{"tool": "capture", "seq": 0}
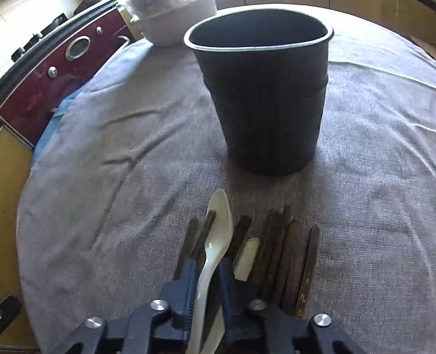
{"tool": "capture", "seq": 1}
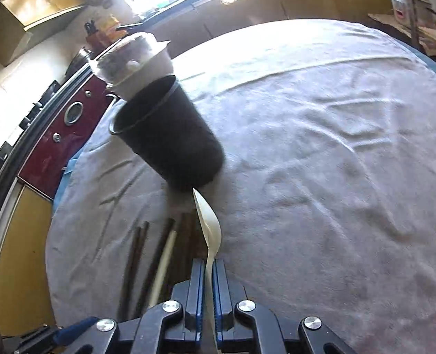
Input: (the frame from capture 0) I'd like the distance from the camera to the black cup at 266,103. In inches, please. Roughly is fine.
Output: 4 inches
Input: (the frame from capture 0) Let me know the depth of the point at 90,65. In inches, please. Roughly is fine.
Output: 18 inches
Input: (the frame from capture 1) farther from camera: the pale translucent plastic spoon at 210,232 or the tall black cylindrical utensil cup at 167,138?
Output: the tall black cylindrical utensil cup
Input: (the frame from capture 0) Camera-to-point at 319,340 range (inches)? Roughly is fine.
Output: 2 inches
